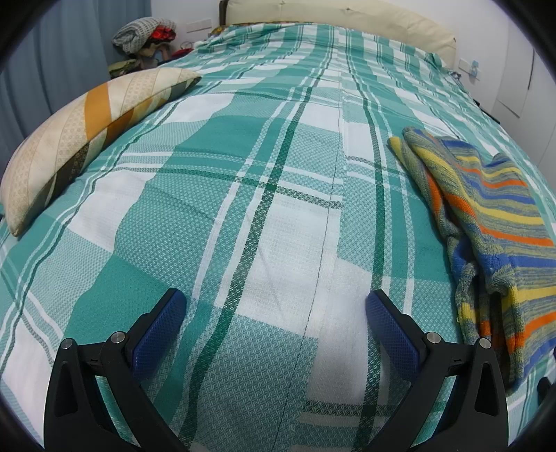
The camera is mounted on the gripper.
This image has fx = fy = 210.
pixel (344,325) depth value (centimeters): 8.1
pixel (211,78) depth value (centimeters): 36.4
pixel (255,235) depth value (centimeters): 10.9
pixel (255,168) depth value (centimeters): 14.3
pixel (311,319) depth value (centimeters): 8.3
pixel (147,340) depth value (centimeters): 6.0
